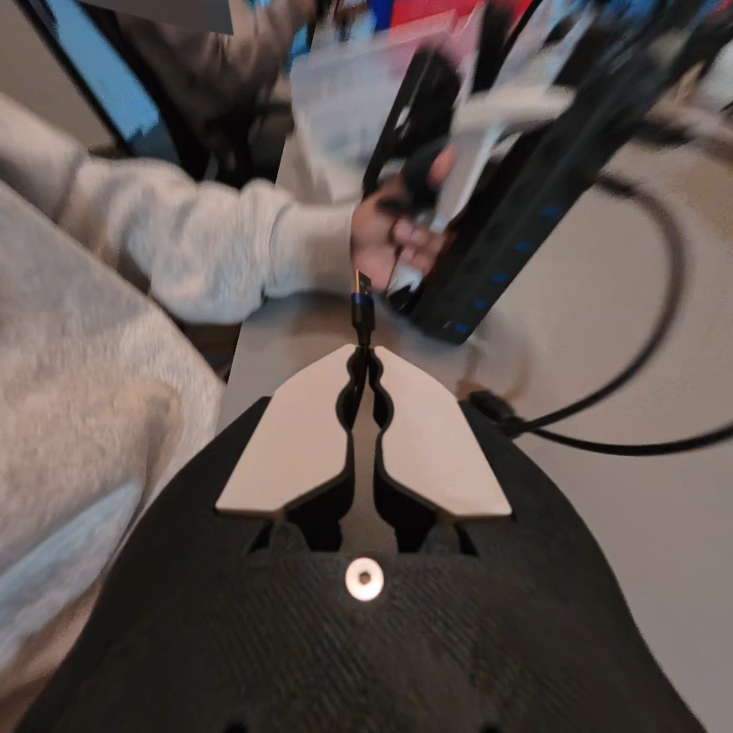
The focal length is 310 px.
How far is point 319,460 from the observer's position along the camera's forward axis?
0.249 feet

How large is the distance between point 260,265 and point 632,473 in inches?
12.07

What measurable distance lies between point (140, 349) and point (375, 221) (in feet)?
0.72

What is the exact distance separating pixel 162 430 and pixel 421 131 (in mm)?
289

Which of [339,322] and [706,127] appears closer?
[339,322]

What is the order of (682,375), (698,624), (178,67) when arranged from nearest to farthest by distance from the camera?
1. (698,624)
2. (682,375)
3. (178,67)

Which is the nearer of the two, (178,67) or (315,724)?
(315,724)

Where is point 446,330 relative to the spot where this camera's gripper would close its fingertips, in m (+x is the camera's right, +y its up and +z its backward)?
(0.060, 0.020, -0.083)

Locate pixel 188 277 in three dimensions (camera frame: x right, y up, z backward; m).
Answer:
(-0.160, 0.080, -0.276)

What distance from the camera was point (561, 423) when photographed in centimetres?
20.3

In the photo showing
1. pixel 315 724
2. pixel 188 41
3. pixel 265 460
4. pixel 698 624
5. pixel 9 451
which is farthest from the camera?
pixel 188 41

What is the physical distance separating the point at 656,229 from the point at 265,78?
0.96m

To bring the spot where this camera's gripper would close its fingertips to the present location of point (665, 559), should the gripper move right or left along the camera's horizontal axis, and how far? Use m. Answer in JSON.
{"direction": "right", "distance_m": 0.152}

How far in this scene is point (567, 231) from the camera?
1.011 ft

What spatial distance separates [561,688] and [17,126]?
16.05 inches

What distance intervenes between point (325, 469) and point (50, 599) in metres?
0.21

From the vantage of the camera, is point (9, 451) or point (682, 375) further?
point (682, 375)

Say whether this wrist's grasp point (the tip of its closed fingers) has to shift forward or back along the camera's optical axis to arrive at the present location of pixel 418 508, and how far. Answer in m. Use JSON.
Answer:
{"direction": "back", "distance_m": 0.078}

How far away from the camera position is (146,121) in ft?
9.19

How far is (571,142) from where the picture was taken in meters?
0.14

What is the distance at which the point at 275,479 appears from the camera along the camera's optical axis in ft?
0.23

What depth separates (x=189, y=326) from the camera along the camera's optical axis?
32.8 cm

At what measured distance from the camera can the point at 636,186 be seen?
329 mm

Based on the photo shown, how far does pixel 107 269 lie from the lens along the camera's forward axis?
0.25 meters

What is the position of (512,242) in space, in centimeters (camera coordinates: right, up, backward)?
(8.5, 7.2, -17.9)

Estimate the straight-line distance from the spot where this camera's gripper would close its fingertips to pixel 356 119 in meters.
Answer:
0.47

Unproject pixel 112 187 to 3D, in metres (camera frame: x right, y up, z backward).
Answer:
(-0.219, 0.155, -0.265)
